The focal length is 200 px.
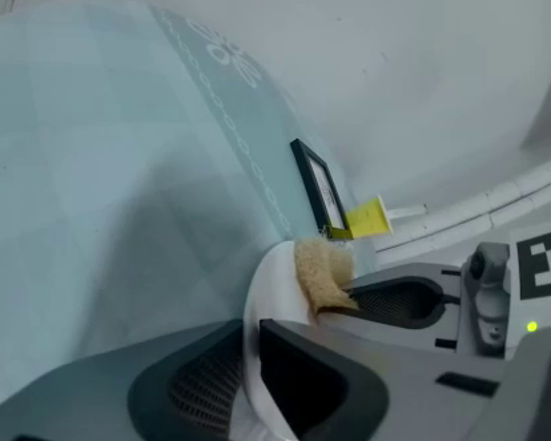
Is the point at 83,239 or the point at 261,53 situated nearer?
the point at 83,239

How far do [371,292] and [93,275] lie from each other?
0.607ft

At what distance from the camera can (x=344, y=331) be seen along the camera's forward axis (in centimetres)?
13.4

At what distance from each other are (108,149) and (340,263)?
187mm

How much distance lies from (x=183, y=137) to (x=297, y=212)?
143 millimetres

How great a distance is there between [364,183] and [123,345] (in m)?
0.943

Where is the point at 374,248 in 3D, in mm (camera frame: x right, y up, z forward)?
(321, -88, 626)

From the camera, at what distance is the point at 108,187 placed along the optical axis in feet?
0.236

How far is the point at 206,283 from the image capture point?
3.92 inches

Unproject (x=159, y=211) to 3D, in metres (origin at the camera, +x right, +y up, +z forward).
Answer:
(-0.058, 0.005, 0.091)

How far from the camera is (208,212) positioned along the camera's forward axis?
0.388 feet

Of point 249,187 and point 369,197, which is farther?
point 369,197

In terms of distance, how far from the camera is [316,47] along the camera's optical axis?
47.8cm

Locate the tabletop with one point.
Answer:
[16,192]

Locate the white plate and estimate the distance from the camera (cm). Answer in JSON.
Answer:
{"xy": [277, 275], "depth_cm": 14.2}

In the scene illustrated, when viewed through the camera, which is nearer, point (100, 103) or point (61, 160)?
point (61, 160)

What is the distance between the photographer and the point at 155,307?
7.3 centimetres

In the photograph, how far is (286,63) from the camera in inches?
20.28

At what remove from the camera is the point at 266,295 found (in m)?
0.130
